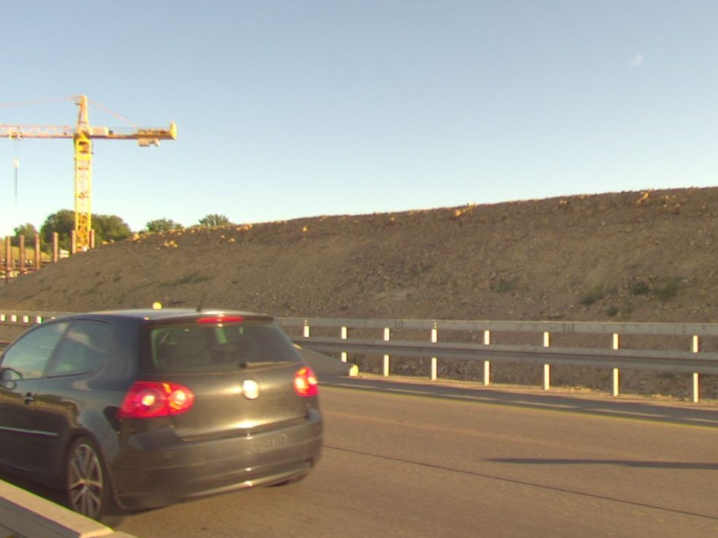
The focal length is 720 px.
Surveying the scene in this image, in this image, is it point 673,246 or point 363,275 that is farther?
point 363,275

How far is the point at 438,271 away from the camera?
23558 mm

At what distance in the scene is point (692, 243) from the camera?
60.1ft

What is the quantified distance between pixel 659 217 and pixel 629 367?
424 inches

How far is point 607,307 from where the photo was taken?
1748 centimetres

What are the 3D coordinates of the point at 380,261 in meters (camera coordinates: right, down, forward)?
(0.86, -0.26, 26.44)

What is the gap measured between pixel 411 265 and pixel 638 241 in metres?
7.99

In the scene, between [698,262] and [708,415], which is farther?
[698,262]

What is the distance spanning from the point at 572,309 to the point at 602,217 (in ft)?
17.4

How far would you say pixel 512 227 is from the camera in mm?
23703

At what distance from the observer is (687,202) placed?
20526 mm

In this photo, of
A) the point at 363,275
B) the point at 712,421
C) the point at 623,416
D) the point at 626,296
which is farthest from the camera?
the point at 363,275

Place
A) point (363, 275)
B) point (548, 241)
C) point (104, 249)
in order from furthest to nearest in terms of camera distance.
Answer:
point (104, 249), point (363, 275), point (548, 241)

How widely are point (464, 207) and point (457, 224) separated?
1.41 meters

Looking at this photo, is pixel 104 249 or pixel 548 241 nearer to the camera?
pixel 548 241

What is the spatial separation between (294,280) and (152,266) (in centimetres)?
1237

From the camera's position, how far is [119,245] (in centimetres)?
4601

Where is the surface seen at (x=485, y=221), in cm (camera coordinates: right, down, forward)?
(449, -162, 2532)

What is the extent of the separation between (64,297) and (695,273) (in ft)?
107

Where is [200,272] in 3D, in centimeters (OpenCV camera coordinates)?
(-703, 19, 3357)

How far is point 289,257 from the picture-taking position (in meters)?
30.7

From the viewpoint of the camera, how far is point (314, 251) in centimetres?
3004

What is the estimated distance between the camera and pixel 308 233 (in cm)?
3222
